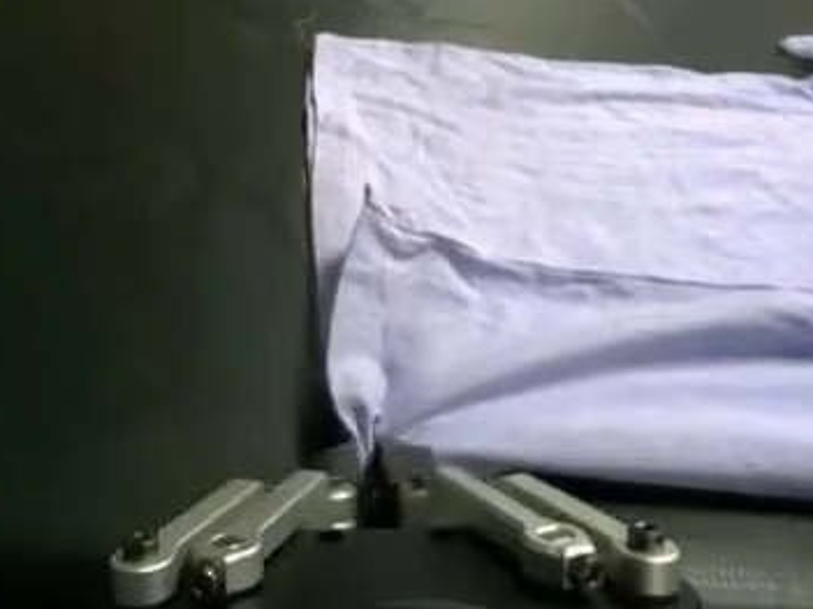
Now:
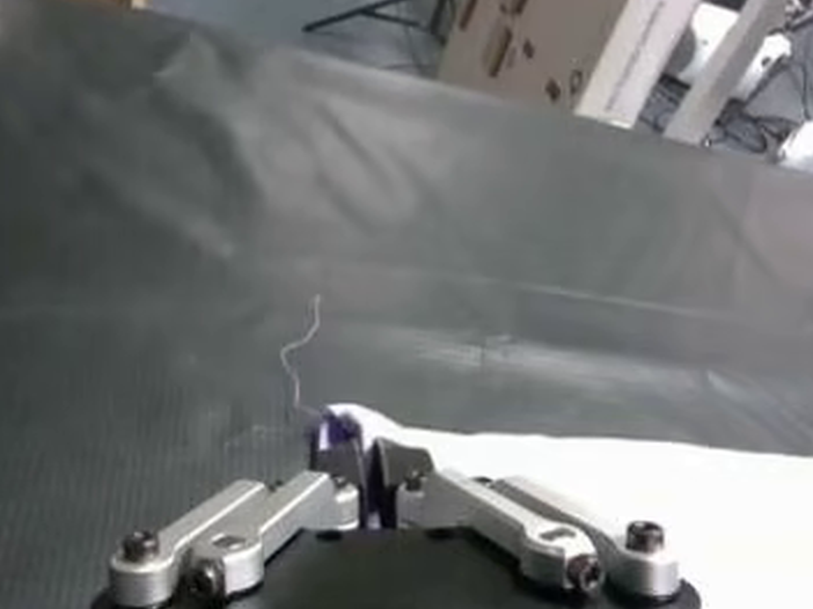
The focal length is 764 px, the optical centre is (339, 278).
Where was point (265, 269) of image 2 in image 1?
[291, 8]
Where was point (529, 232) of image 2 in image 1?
out of view
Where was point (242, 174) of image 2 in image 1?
out of view
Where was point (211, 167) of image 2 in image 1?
out of view
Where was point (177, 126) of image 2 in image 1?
out of view
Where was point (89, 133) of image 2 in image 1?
out of view
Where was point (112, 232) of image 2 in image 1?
out of view
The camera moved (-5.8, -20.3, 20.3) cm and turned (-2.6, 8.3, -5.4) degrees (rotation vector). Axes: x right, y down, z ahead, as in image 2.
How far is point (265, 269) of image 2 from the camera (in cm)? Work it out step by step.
Same point in image 1: (291, 8)
Lens distortion: small
With the camera's turn undone = (291, 8) rotated by (2.6, -8.3, 5.4) degrees = (205, -46)
Parallax in y = -46 - 269 = -315 px
Pixels from centre = -46 - 278 = -324 px
Depth = (focal length * move down - pixels from centre * move ahead) / parallax = (764 * (-20.3) - (-324) * 20.3) / (-315) = (-15509.2 - (-6577.2)) / (-315) = -8932 / (-315) = 28.4 cm
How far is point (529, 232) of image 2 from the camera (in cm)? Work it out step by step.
Same point in image 1: out of view, so can't triangulate
Depth by eye ≈ 34.6 cm
